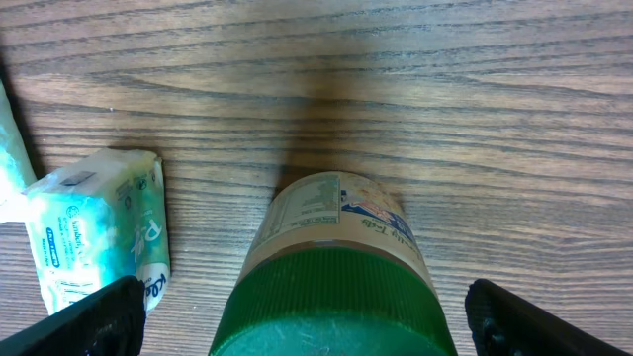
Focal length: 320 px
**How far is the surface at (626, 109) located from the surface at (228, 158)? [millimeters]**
About 165 millimeters apart.

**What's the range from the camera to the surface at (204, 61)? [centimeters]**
13.0 centimeters or so.

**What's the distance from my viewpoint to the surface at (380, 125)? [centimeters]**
It's about 13.5 centimeters away.

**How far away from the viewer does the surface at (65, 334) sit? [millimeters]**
Looks like 65 millimeters.

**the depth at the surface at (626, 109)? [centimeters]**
Maybe 12.7 centimeters.

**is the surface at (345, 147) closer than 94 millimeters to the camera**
no

